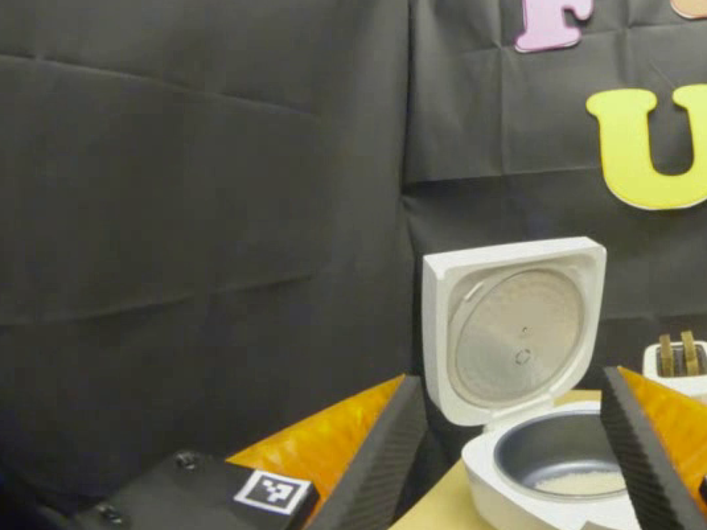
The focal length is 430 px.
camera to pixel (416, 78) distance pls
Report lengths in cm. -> 118.6 centimetres
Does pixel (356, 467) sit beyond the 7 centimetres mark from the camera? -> yes
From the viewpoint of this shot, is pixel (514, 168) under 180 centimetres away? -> yes
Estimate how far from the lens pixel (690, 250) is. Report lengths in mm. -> 709 millimetres
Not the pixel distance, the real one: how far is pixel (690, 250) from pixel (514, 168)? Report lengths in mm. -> 498 millimetres
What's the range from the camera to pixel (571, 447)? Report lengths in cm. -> 51.2 centimetres
